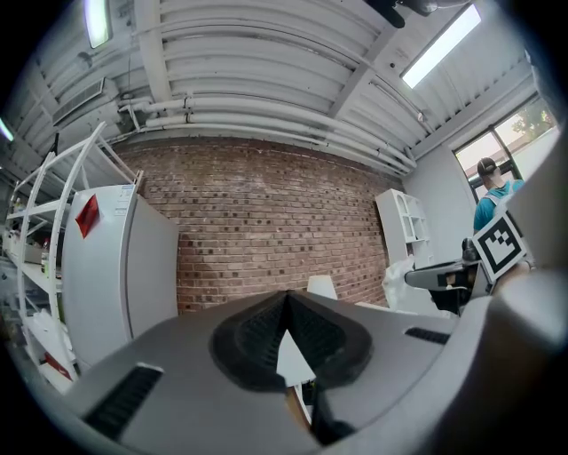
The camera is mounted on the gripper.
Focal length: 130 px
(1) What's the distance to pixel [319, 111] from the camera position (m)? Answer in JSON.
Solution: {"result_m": 1.291}
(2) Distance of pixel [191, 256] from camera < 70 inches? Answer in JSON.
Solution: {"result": true}
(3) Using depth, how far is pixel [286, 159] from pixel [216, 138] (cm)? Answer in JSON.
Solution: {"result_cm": 78.7}
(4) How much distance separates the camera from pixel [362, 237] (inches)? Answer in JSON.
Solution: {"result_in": 54.3}
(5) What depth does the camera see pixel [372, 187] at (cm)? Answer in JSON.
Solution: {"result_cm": 171.1}
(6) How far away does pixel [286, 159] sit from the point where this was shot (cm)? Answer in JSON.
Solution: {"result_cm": 134.5}
